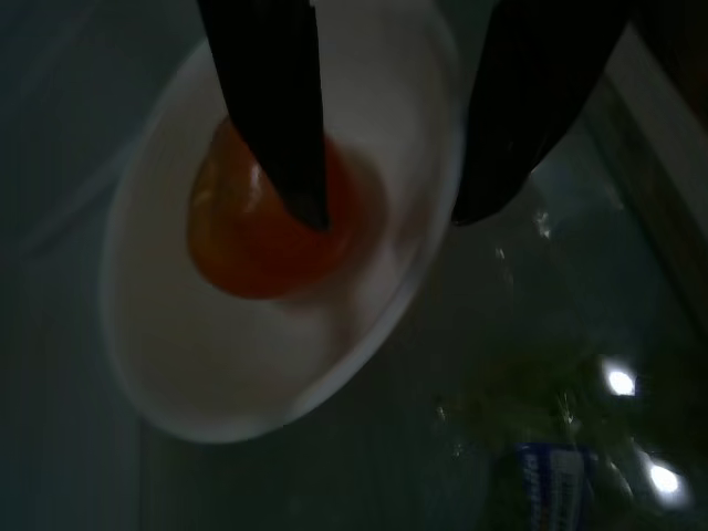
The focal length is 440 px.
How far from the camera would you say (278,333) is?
0.17 m

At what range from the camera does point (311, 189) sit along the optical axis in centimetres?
8.9

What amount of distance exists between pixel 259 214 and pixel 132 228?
0.288 ft

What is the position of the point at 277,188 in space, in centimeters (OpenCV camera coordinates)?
(-1.6, -1.8, 9.1)

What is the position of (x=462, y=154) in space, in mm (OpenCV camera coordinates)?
(22, -24, 89)

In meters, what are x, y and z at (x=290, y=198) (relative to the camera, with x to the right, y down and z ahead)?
(-0.013, -0.016, 0.091)

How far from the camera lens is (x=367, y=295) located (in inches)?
5.89

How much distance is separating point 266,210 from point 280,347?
0.06 m

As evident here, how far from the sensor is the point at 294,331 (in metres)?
0.16

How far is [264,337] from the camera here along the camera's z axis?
6.58 inches

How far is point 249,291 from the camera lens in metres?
0.15

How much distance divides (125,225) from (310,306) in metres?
0.09

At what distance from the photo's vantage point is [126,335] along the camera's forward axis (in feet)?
0.56

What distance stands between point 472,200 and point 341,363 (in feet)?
0.16

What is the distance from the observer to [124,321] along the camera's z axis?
174 millimetres

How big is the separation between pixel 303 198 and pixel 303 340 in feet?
0.26

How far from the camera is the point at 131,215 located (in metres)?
0.19
